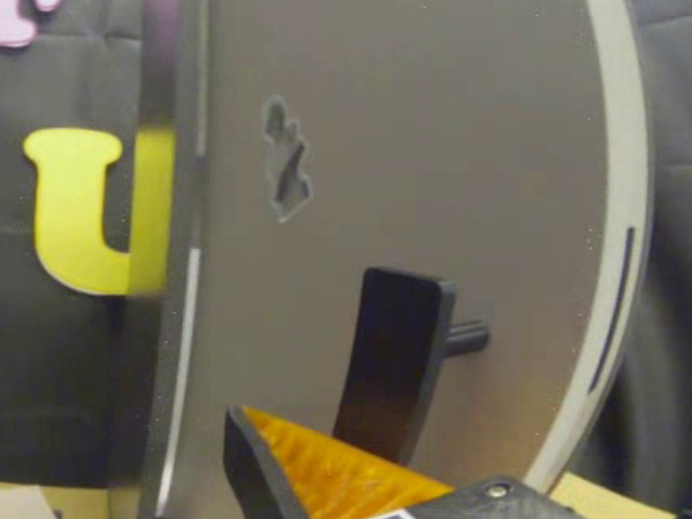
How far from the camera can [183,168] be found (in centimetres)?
30.9

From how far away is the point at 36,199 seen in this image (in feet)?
2.53

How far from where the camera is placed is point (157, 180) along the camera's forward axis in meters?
0.36

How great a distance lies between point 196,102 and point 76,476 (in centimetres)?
92.6

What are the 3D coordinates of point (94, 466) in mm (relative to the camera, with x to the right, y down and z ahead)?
(-436, 495, 886)

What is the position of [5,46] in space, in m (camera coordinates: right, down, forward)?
(-0.595, -0.446, 0.710)

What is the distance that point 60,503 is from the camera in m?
0.71

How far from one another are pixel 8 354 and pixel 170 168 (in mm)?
695

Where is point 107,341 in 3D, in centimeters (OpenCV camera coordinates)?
(-42.1, 18.4, 87.1)

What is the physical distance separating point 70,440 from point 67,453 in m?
0.04

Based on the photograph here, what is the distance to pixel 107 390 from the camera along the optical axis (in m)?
0.88

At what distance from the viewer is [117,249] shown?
2.869 feet

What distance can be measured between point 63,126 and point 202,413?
743mm

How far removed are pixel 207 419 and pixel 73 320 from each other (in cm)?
64.9

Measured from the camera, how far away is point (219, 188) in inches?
12.14

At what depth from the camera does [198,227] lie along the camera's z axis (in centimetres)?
32.4

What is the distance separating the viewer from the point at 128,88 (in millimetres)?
867

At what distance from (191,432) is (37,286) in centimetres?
62.9
